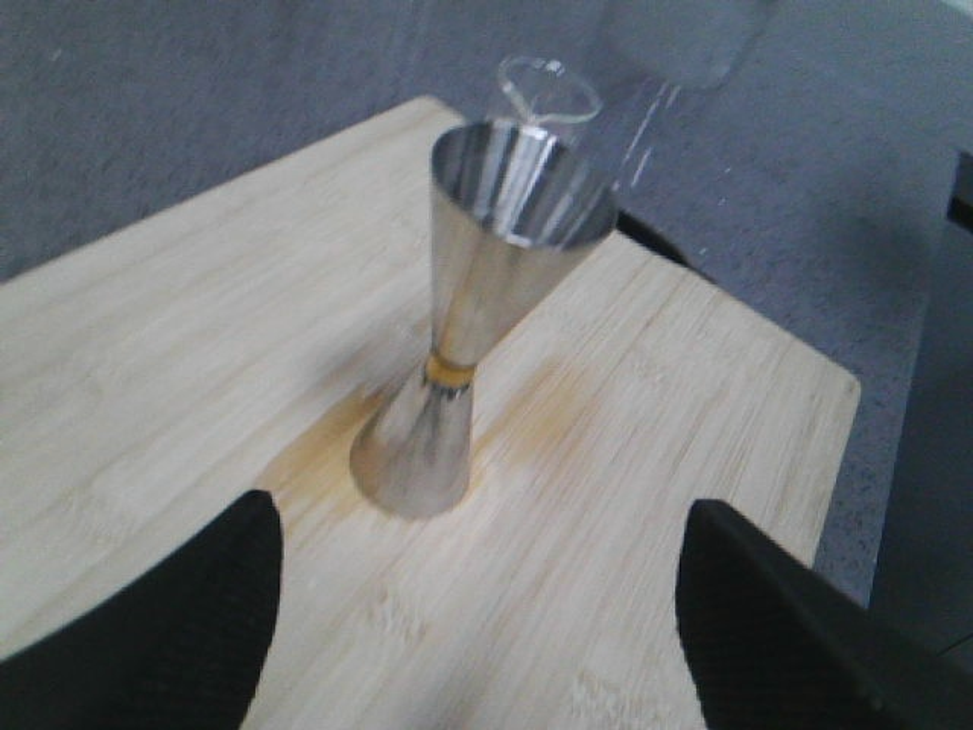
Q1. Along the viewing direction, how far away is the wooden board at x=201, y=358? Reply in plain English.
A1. Depth: 258 millimetres.

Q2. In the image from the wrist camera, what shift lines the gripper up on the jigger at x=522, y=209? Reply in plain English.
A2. Correction is 11 millimetres to the right and 32 millimetres up.

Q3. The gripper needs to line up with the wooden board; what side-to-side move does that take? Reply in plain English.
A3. Just about 96 millimetres to the left.

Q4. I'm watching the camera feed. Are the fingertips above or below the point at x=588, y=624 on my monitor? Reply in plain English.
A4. In the shot, the fingertips are above the point at x=588, y=624.

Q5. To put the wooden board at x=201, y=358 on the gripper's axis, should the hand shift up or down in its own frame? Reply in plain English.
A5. In the end effector's frame, the vertical direction toward the wooden board at x=201, y=358 is down.

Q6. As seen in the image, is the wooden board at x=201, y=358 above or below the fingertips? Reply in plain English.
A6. The wooden board at x=201, y=358 appears above the fingertips in the image.

